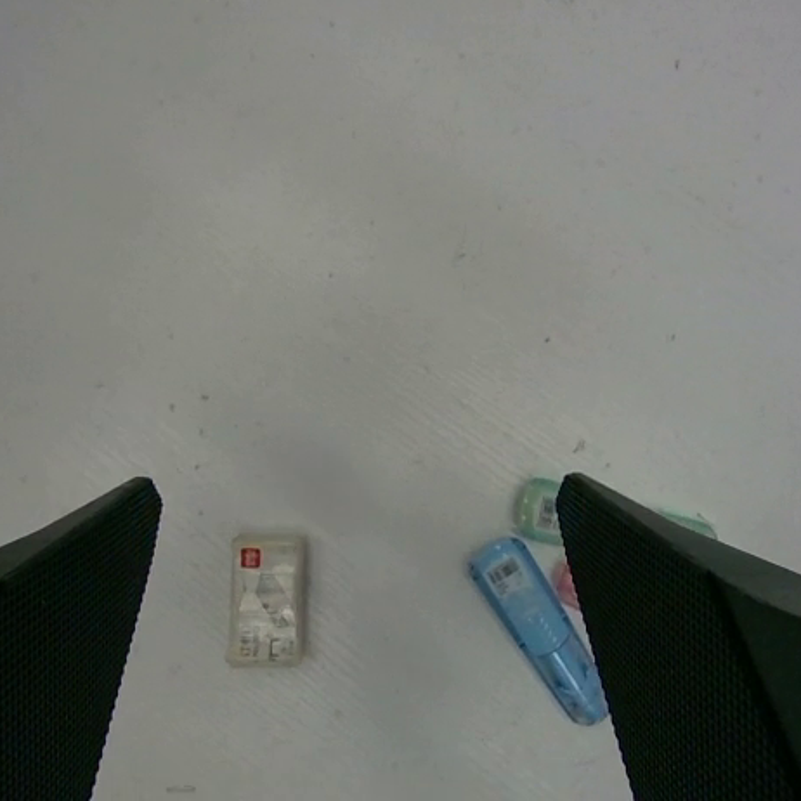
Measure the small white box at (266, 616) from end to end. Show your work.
Real size ≈ 5.4 cm
Edge pixels: (264, 664), (270, 536)
Size in the image = √((270 − 264)² + (664 − 536)²) = 128 px
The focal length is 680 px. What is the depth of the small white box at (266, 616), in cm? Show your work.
Depth = focal length × real size / size in the image = 680 × 5.4 / 128 = 28.7 cm
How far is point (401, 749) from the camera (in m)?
0.294
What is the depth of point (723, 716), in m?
0.081
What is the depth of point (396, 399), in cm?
30.8
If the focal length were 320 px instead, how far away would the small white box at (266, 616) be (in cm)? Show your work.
Depth = focal length × real size / size in the image = 320 × 5.4 / 128 = 13.5 cm
